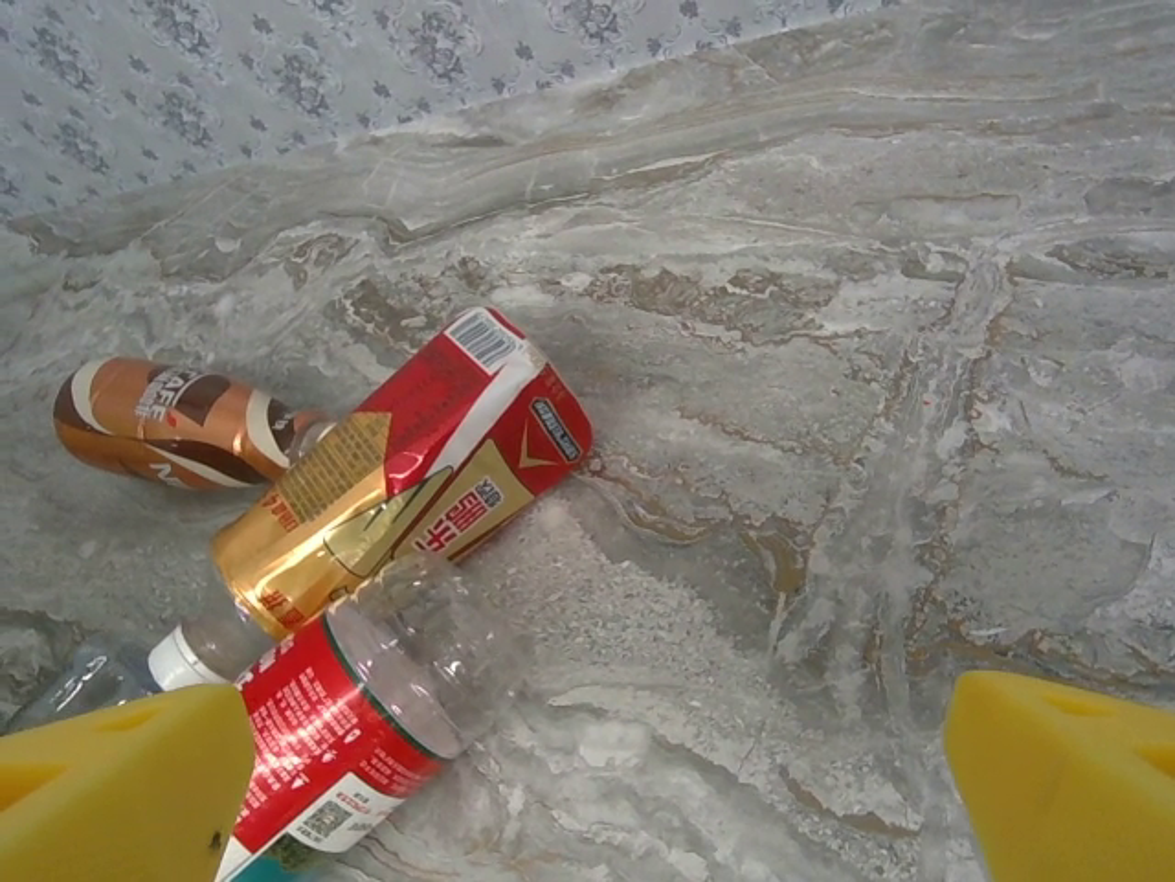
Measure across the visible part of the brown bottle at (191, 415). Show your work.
Physical span ≈ 5.5 cm
Edge pixels: (175, 486), (202, 371)
Apparent span = sqrt((202 - 175)^2 + (486 - 371)^2) = 118 px
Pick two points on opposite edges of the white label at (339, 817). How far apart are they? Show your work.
Physical span ≈ 2.4 cm
Edge pixels: (308, 845), (373, 789)
Apparent span = sqrt((373 - 308)^2 + (845 - 789)^2) = 86 px
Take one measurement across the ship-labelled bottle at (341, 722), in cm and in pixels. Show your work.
Physical span ≈ 6.1 cm
Edge pixels: (277, 647), (406, 798)
Apparent span = sqrt((406 - 277)^2 + (798 - 647)^2) = 199 px
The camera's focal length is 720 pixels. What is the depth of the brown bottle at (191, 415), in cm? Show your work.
Depth = focal length * physical span / apparent span = 720 * 5.5 / 118 = 33.6 cm
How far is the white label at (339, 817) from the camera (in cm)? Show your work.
Depth = focal length * physical span / apparent span = 720 * 2.4 / 86 = 20.1 cm
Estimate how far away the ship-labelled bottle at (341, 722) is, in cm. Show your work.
Depth = focal length * physical span / apparent span = 720 * 6.1 / 199 = 22.1 cm
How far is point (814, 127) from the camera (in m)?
0.378
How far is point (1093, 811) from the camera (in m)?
0.067
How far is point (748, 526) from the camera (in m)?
0.266
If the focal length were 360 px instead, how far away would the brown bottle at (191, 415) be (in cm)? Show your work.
Depth = focal length * physical span / apparent span = 360 * 5.5 / 118 = 16.8 cm
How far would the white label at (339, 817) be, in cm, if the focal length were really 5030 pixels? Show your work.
Depth = focal length * physical span / apparent span = 5030 * 2.4 / 86 = 140.4 cm
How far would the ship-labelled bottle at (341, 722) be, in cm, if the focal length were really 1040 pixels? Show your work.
Depth = focal length * physical span / apparent span = 1040 * 6.1 / 199 = 31.9 cm
